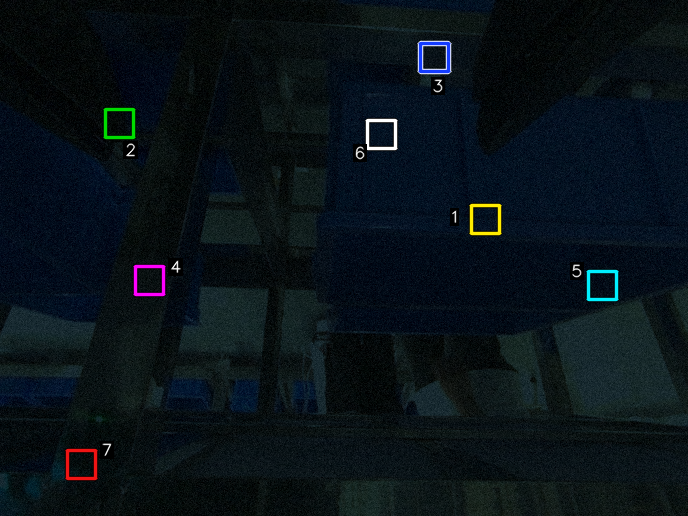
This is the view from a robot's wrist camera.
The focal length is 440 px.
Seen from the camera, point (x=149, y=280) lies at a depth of 0.257 m.
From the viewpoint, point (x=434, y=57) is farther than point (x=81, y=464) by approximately 0.226 m.
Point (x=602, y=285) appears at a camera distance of 0.697 m.
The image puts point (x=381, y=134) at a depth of 0.427 m.
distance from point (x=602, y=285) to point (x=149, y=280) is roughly 0.699 m
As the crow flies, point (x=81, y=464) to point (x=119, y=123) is 0.185 m.
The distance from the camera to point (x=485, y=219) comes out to 0.382 m.
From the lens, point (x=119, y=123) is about 0.102 m away.
